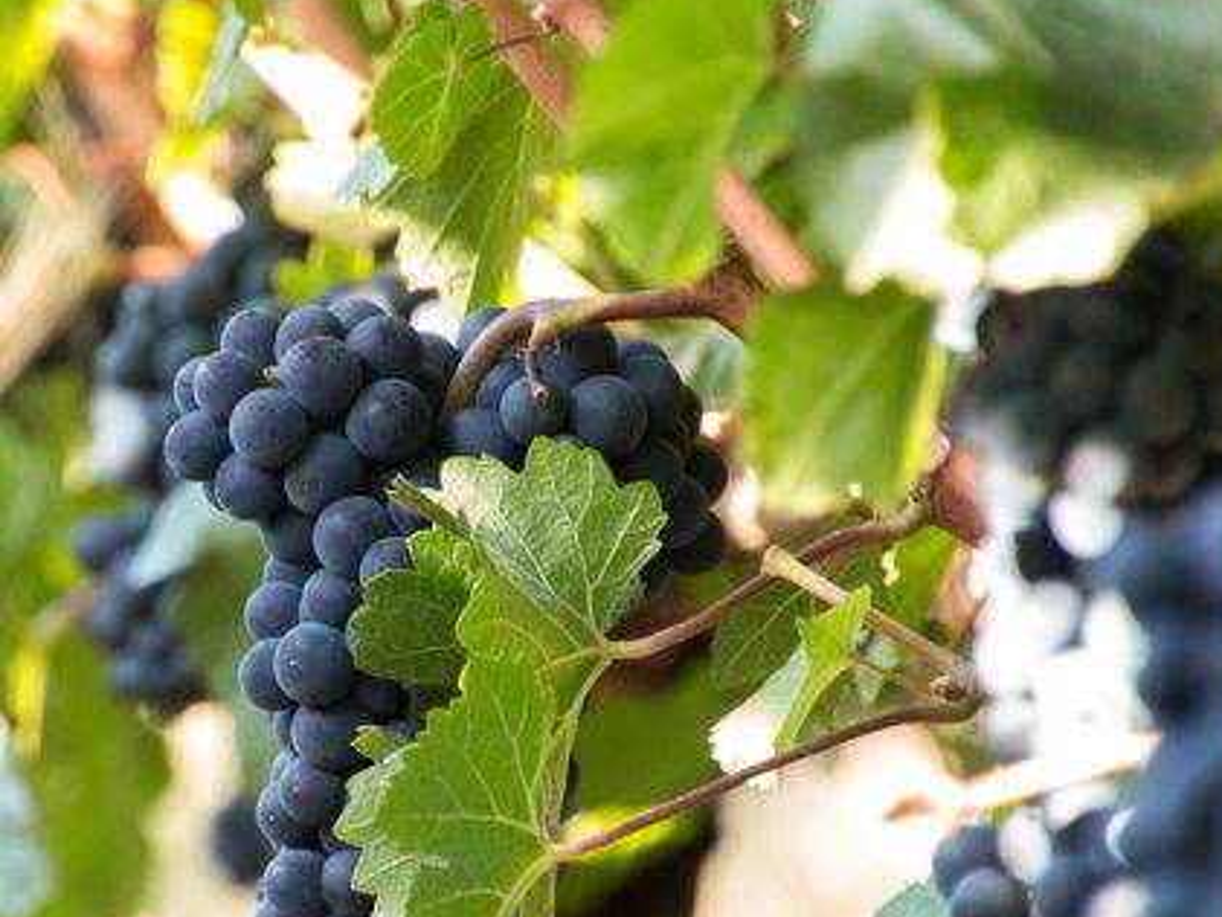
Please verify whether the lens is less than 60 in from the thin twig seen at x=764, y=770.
yes
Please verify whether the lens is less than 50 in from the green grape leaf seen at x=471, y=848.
yes
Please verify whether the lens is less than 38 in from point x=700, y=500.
yes
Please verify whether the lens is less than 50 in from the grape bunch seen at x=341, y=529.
yes
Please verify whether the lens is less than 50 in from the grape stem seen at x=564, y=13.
yes
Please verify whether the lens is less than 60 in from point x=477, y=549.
yes
